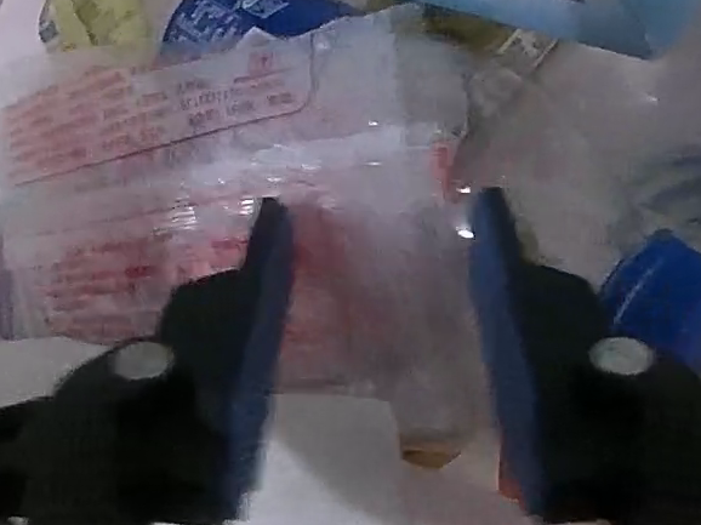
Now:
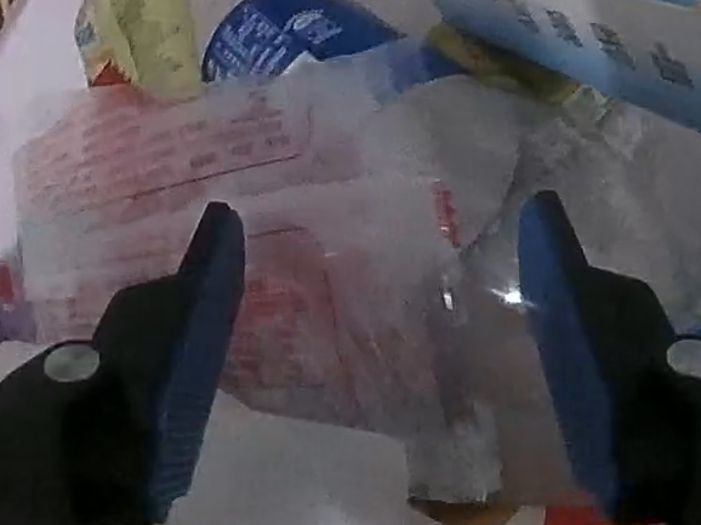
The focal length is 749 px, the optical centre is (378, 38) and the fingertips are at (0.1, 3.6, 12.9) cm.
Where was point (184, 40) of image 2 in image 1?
[139, 26]
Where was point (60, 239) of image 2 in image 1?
[45, 202]
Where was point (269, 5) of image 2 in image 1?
out of view
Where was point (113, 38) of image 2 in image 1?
[73, 29]
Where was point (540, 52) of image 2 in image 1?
[462, 1]
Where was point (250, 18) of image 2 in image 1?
[202, 4]
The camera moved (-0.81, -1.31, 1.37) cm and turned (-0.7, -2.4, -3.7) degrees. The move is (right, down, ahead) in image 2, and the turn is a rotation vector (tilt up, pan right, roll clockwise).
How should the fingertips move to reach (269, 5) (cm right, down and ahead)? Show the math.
In image 1: out of view, so can't triangulate
Depth by eye: about 20.6 cm
Right of the camera = (x - centre x) * depth / focal length = (269 - 378) * 20.6 / 749 = -3.0 cm
Down from the camera = (y - centre y) * depth / focal length = (5 - 38) * 20.6 / 749 = -0.9 cm
From the fingertips = (right, down, depth) - fingertips = (-3.0, -0.9, 20.6) - (0.1, 3.6, 12.9) = (-3.1, -4.5, 7.7) cm
Between the fingers? no
